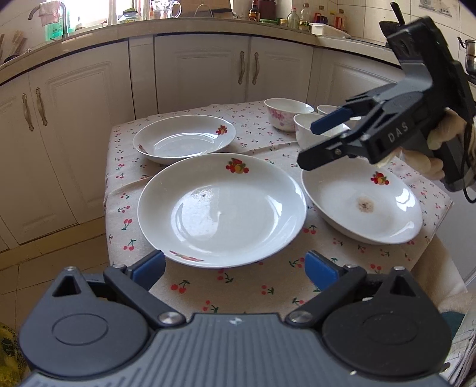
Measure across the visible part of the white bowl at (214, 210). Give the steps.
Real span: about 17.5 cm
Edges: (138, 221), (305, 199)
Span in the image = sqrt((305 - 138)^2 + (221 - 199)^2) = 168 px
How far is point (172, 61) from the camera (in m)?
0.65
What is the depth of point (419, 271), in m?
0.20
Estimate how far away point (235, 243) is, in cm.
22.0
